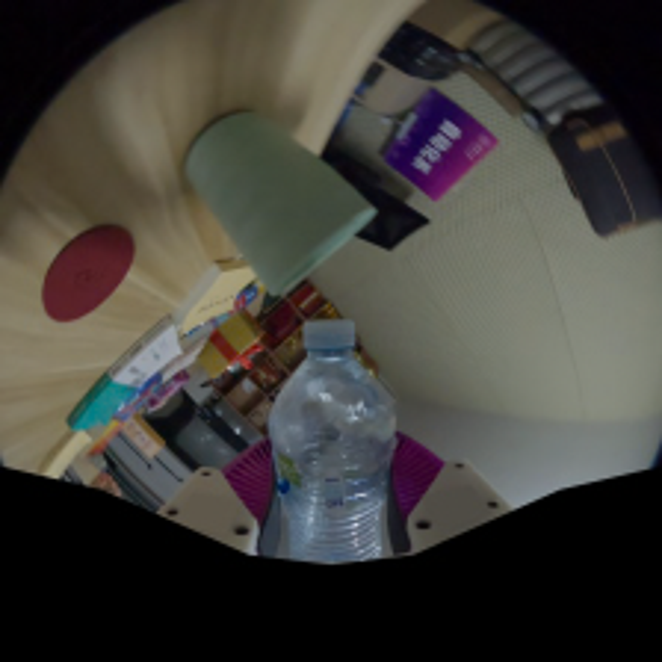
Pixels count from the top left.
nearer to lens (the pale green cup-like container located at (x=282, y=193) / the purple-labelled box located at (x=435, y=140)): The pale green cup-like container.
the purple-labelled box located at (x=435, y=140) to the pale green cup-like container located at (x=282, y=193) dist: 1.4 metres.
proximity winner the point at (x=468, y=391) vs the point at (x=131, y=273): The point at (x=131, y=273).
